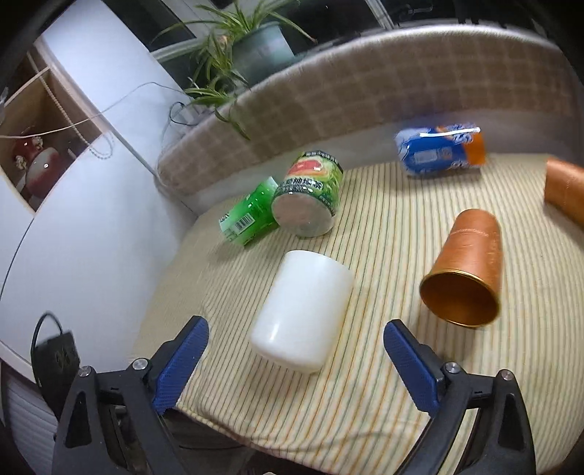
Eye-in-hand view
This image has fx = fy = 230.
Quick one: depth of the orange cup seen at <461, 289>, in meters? 0.158 m
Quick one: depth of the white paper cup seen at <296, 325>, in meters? 0.169 m
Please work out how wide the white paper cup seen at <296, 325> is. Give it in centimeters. 6.9 cm
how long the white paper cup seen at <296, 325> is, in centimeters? 9.7 cm
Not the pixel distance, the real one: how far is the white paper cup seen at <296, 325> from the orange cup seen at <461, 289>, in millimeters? 148 mm
